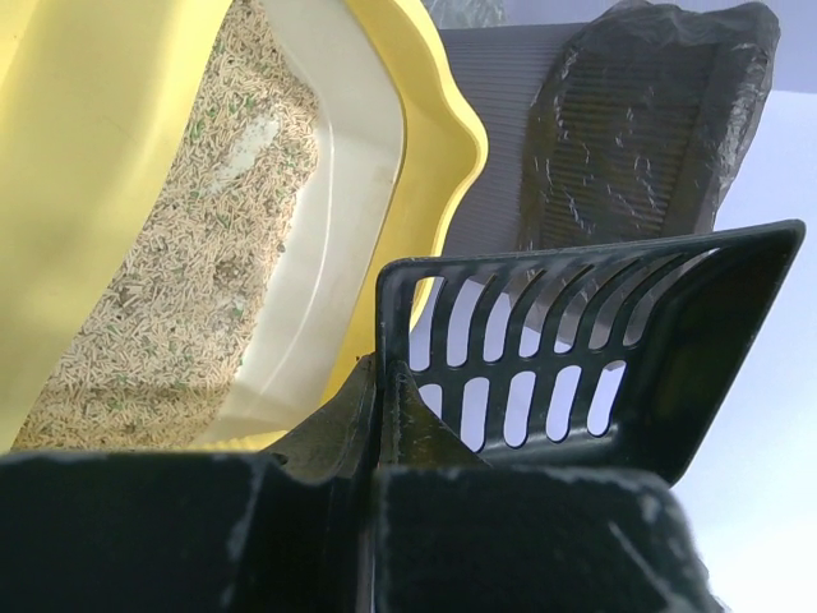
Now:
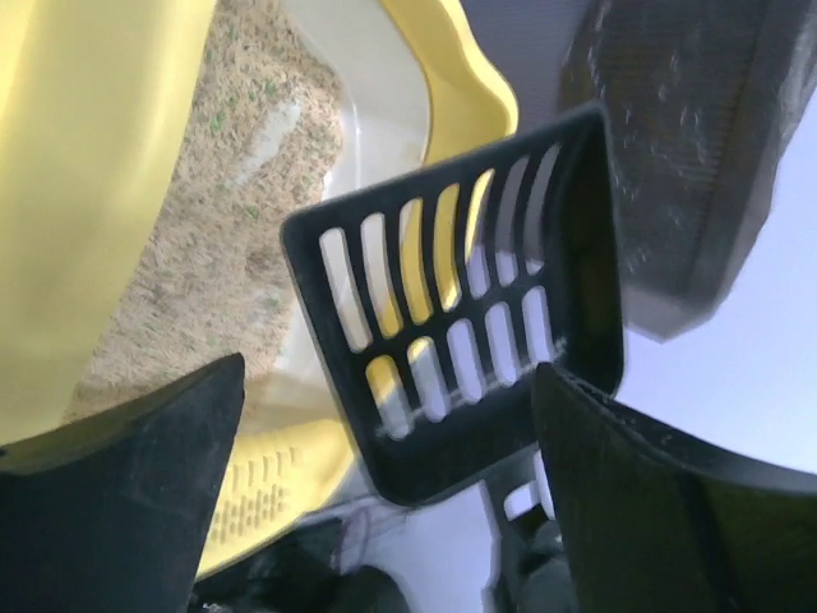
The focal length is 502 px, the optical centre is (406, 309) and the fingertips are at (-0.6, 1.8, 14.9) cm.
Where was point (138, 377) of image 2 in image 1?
[96, 380]
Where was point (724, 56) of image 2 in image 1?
[673, 111]
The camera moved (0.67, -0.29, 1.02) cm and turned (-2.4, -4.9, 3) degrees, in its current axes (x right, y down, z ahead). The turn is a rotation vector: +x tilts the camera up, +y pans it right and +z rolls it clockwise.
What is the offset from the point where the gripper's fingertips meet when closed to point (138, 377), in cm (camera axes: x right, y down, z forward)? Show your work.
In image 1: (96, 380)
Lens distortion: small
Corrected for the turn = (96, 380) rotated by (2.4, 4.9, -3) degrees = (157, 370)
Disparity in x = 157 - 138 = 19 px
Pixels from centre = 157 - 406 = -249 px
Depth = (focal length × move right - pixels from centre × move ahead) / disparity = (502 × 0.67 - (-249) × 1.02) / 19 = (336.34 - (-253.98)) / 19 = 590.32 / 19 = 31.1 cm
Right of the camera ≈ -16.8 cm
Down from the camera ≈ 4.2 cm
From the fingertips = (right, down, depth) - fingertips = (-16.8, 4.2, 31.1) - (-0.6, 1.8, 14.9) = (-16.2, 2.4, 16.2) cm
Between the fingers? no
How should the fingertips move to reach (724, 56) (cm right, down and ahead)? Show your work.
In image 1: (673, 111)
Lens distortion: small
Corrected for the turn = (673, 111) rotated by (2.4, 4.9, -3) degrees = (724, 59)
Disparity in y = 59 - 56 = 3 px, too small to triangulate
Depth ≈ 27.2 cm
Right of the camera ≈ 17.5 cm
Down from the camera ≈ -13.9 cm
From the fingertips = (right, down, depth) - fingertips = (17.5, -13.9, 27.2) - (-0.6, 1.8, 14.9) = (18.1, -15.7, 12.3) cm
Between the fingers? no
